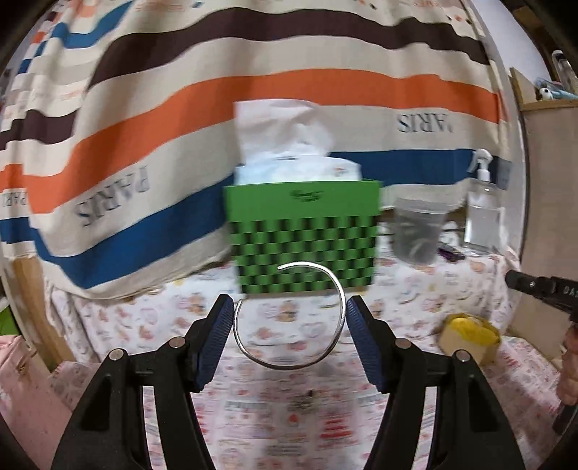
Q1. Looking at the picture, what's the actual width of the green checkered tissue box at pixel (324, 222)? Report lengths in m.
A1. 0.167 m

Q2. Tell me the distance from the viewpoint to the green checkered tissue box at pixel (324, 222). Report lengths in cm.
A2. 24.0 cm

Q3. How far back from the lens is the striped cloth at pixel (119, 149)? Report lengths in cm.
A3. 20.6 cm

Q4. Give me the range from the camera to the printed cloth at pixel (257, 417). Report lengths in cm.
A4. 21.0 cm

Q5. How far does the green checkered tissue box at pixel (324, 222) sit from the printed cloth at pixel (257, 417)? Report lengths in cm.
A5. 25.1 cm

